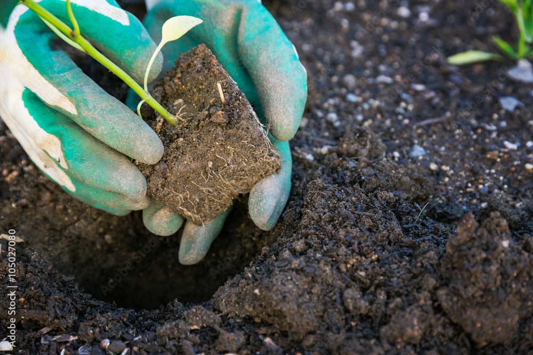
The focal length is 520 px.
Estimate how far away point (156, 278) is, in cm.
32.8
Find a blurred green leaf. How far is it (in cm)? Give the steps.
Pixel: (472, 57)
Opposite edges: (447, 59), (500, 55)
Span in pixels = sqrt((500 - 447)^2 + (59 - 55)^2) = 53 px
Real span: about 3.8 cm
Depth = focal length * real span / span in pixels = 520 * 3.8 / 53 = 37.3 cm
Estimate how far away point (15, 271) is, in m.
0.266
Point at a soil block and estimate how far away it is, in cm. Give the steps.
Pixel: (206, 140)
Opposite edges: (198, 46), (210, 218)
Span in pixels = sqrt((210 - 198)^2 + (218 - 46)^2) = 172 px
Real span: about 8.9 cm
Depth = focal length * real span / span in pixels = 520 * 8.9 / 172 = 26.9 cm
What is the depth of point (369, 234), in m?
0.253
